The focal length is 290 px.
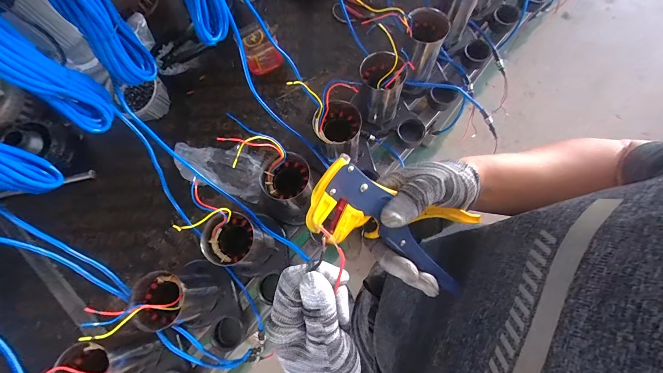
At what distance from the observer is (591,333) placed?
0.17m

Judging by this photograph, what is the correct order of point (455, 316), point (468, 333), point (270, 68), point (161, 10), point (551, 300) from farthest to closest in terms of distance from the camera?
point (161, 10), point (270, 68), point (455, 316), point (468, 333), point (551, 300)

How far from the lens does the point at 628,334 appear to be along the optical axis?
158 millimetres

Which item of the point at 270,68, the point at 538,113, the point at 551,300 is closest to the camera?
the point at 551,300

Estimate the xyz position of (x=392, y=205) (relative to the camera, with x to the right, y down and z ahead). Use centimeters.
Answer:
(5.2, 1.6, 24.9)

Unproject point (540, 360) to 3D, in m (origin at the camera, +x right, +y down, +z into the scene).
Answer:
(0.133, 0.111, 0.187)

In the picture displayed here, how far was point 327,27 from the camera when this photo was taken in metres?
0.82

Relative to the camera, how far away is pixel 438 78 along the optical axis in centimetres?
75.1

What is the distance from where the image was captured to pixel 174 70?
0.76m

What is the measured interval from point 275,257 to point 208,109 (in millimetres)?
442

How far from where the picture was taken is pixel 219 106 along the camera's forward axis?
0.77 meters

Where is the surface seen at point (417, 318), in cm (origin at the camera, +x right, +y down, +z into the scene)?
(9.7, 14.9, 33.1)

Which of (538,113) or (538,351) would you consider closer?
(538,351)

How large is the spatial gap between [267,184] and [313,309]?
0.36 m

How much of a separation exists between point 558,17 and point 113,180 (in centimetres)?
232.8

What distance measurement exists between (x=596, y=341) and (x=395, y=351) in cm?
21.1

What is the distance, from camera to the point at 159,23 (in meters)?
0.89

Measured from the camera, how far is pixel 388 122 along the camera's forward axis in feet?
2.31

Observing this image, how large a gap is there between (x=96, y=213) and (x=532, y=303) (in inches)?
33.76

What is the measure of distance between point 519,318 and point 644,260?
82mm

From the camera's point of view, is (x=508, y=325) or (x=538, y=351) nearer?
(x=538, y=351)

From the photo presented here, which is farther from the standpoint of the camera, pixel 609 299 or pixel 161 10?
pixel 161 10

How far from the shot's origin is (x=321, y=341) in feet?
0.71
